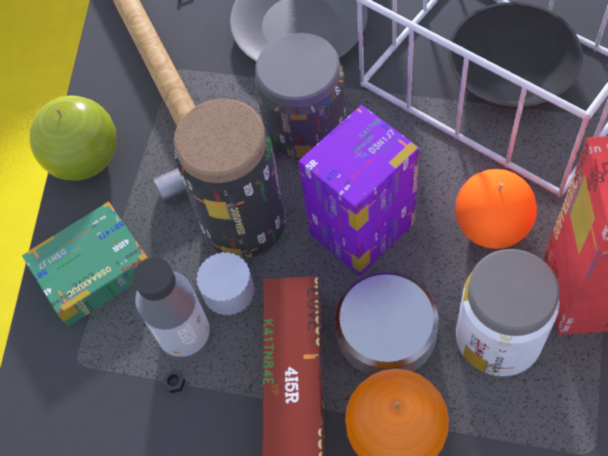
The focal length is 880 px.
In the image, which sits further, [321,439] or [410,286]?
[410,286]

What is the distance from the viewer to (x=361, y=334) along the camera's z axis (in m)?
0.718

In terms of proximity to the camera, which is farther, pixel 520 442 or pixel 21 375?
pixel 21 375

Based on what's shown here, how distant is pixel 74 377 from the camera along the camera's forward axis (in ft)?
2.489

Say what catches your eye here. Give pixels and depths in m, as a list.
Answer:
- jar [507,311]: 0.645 m
- bottle [171,310]: 0.671 m
- cap [226,283]: 0.753 m

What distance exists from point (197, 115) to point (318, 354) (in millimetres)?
215

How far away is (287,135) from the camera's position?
0.808 metres

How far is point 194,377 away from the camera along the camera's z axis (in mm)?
750

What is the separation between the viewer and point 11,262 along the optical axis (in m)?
1.868

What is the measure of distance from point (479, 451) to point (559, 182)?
10.39 inches

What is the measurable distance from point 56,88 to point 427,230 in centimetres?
149.7

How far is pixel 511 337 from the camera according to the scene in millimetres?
653

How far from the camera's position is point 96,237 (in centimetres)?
78.8

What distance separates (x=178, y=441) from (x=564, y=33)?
526mm

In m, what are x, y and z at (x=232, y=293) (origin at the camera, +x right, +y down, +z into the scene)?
(-0.061, 0.056, 0.749)

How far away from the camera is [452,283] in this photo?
771 millimetres

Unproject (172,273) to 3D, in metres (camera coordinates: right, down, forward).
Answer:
(-0.098, 0.034, 0.653)

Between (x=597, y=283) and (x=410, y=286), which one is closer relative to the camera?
(x=597, y=283)
